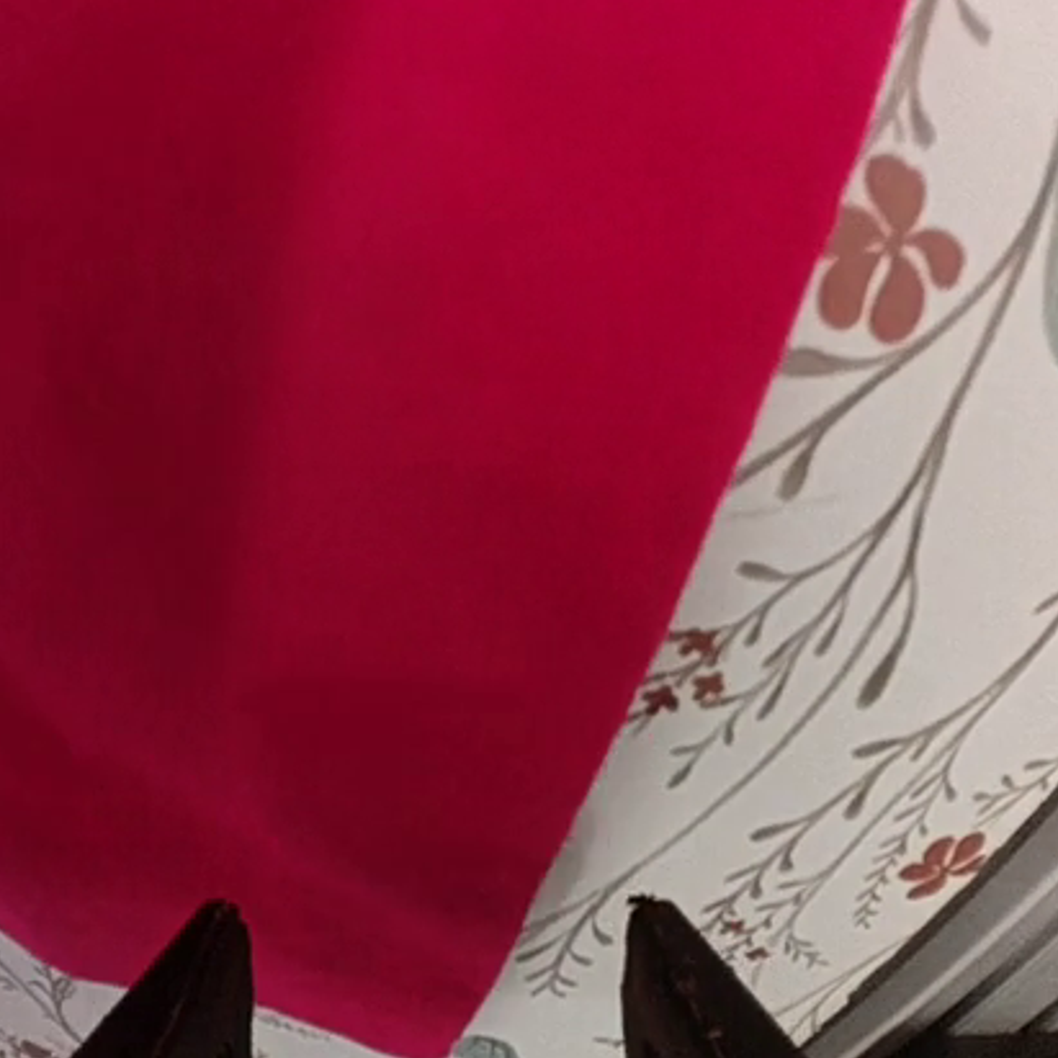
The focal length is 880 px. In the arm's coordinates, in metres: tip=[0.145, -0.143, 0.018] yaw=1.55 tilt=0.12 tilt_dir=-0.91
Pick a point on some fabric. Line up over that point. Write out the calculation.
Fabric: pixel (204, 328)
Where the gripper would land: (448, 847)
Error right in the picture ≈ -0.023 m
Error up in the picture ≈ 0.067 m
Picture right, in the arm's axes = (cos(yaw), sin(yaw)) = (cos(1.55), sin(1.55)) = (0.021, 1.000)
Picture up, in the arm's axes = (-sin(yaw), cos(yaw)) = (-1.000, 0.021)
Move = error right * picture right + error up * picture up = -0.023 * (0.021, 1.000) + 0.067 * (-1.000, 0.021) = (-0.067, -0.022) m
Goal = tip + move = (0.145, -0.143) + (-0.067, -0.022) = (0.078, -0.165) m
Length of the move = sqrt((-0.067)^2 + (-0.022)^2) = 0.071 m
Lined up already (within 0.02 m)? 0.071 >= 0.02, so no
